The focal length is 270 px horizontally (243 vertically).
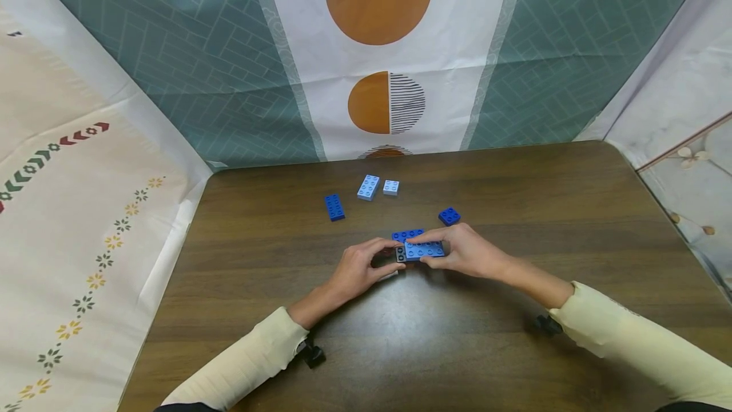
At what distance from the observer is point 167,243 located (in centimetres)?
58.4

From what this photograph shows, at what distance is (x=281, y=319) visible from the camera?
407 millimetres

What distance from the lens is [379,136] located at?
0.61m

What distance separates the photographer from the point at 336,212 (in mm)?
587

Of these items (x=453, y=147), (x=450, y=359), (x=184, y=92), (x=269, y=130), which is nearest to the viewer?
(x=450, y=359)

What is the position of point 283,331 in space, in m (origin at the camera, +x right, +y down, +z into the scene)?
(-0.126, 0.202, 0.394)

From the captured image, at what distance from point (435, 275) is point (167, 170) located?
61.4cm

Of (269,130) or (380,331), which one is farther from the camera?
(269,130)

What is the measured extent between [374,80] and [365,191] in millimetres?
247

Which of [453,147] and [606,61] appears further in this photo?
[453,147]

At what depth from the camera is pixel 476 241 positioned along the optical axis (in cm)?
39.2

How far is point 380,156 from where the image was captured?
2.251ft

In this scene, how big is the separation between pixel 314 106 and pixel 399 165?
0.25 meters

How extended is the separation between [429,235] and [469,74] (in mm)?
336

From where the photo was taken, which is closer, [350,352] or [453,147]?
[350,352]

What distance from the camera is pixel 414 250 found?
455mm

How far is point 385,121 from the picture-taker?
563mm

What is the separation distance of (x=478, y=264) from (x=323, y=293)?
0.24 meters

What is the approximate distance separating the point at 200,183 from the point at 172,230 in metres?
0.15

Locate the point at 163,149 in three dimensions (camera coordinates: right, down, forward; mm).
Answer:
(-423, -131, 552)

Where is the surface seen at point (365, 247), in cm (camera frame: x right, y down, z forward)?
(-0.7, 7.6, 45.9)

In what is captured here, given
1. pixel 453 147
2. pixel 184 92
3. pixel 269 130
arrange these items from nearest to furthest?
1. pixel 184 92
2. pixel 269 130
3. pixel 453 147

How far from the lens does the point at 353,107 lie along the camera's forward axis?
0.54 m
